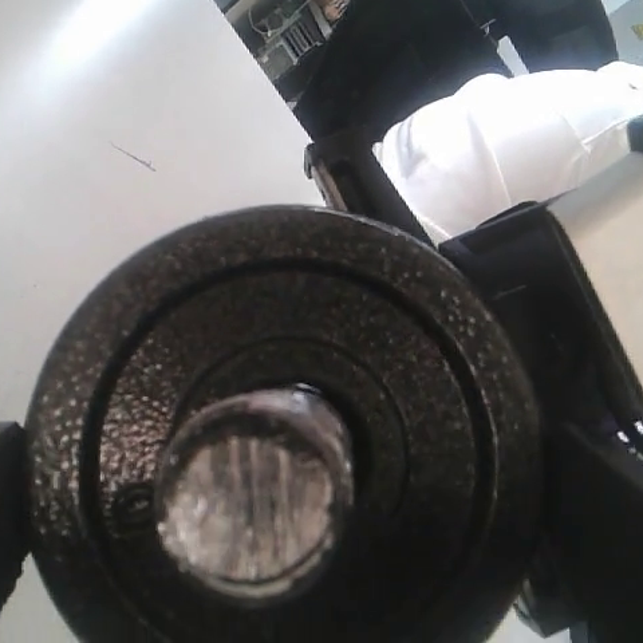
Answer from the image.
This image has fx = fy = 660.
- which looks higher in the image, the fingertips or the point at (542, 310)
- the point at (542, 310)
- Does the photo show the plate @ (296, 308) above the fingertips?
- yes
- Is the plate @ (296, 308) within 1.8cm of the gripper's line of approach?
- no
